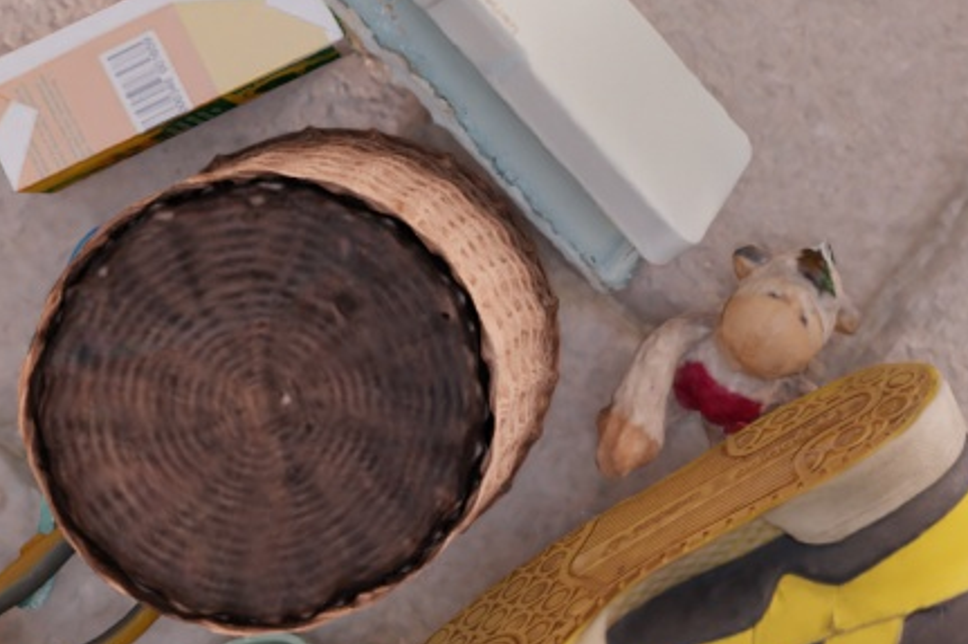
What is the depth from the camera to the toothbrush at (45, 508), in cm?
70.7
